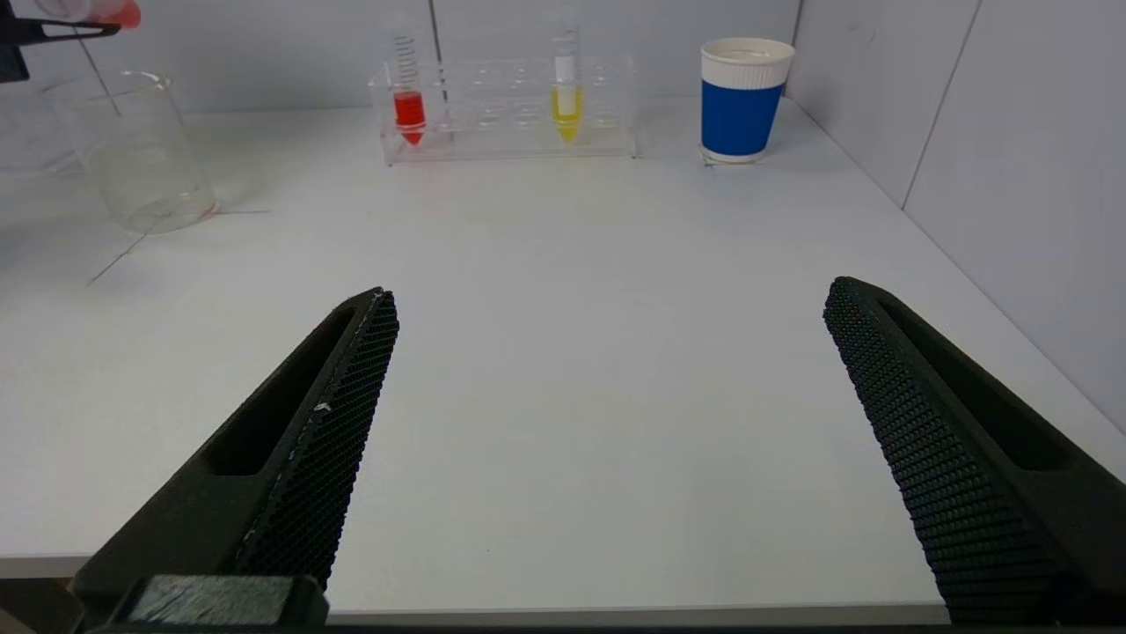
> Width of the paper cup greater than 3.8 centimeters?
Yes.
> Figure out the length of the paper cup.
Approximately 10.9 centimeters.
